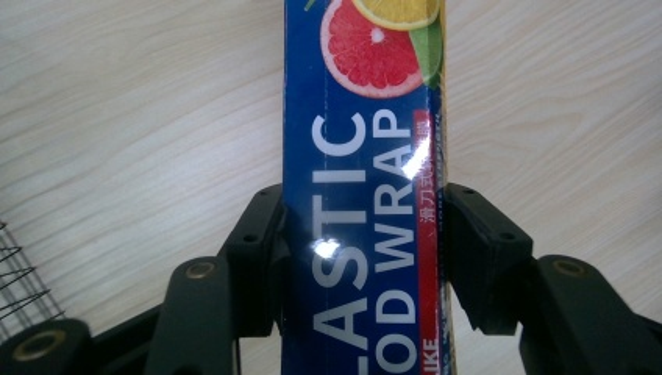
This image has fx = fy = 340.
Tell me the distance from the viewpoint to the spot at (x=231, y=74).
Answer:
226mm
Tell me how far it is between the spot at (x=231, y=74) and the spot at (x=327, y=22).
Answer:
161mm
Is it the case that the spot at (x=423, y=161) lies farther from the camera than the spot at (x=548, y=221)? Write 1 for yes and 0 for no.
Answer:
0
